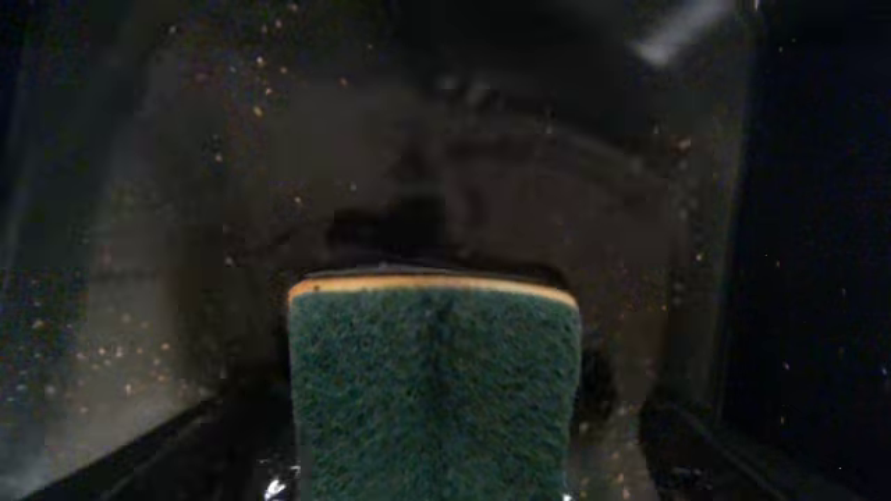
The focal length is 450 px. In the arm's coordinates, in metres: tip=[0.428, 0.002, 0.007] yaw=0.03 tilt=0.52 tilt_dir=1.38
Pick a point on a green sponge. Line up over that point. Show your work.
Green sponge: pixel (433, 390)
Going straight down, the gripper lands at: (442, 405)
Error right in the image: about -0.002 m
Error up in the image: about 0.003 m
Image right, in the arm's axes = (cos(yaw), sin(yaw)) = (cos(0.03), sin(0.03)) = (1.000, 0.030)
Image up, in the arm's axes = (-sin(yaw), cos(yaw)) = (-0.030, 1.000)
Move = error right * image right + error up * image up = -0.002 * (1.000, 0.030) + 0.003 * (-0.030, 1.000) = (-0.002, 0.003) m
New position = tip + move = (0.428, 0.002) + (-0.002, 0.003) = (0.426, 0.005) m
Length of the move = sqrt((-0.002)^2 + 0.003^2) = 0.004 m
Lined up before the move (within 0.02 m)? 0.004 < 0.02, so yes
